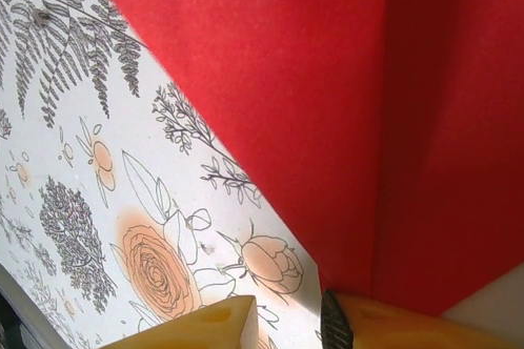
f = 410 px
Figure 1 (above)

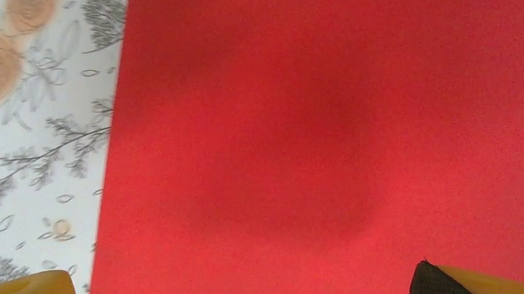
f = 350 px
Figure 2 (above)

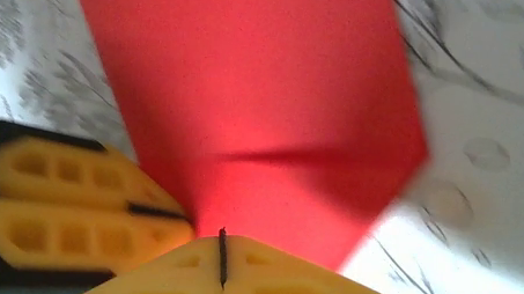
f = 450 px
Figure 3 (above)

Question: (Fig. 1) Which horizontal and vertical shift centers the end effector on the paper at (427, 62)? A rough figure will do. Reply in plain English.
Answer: Go 2 centimetres right and 6 centimetres up.

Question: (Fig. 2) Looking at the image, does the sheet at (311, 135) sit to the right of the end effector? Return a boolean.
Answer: True

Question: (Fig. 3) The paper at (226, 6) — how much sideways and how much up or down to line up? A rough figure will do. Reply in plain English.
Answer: 0 centimetres right and 4 centimetres up should do it.

